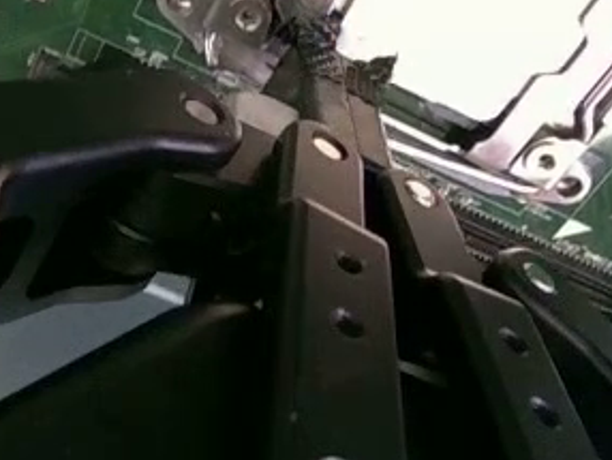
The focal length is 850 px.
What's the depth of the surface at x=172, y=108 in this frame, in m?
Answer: 0.107
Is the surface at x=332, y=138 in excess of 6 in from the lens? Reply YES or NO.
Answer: NO.
